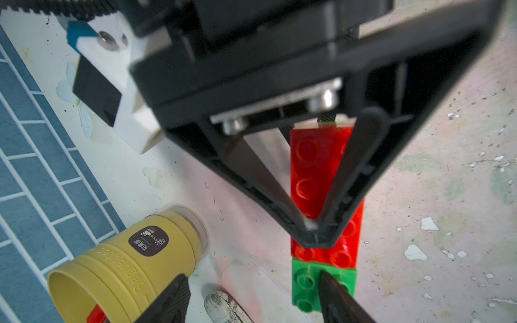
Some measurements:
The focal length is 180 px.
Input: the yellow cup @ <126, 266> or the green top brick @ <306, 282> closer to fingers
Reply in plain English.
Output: That would be the green top brick.
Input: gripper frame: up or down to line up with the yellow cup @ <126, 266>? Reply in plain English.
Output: The gripper should go down.
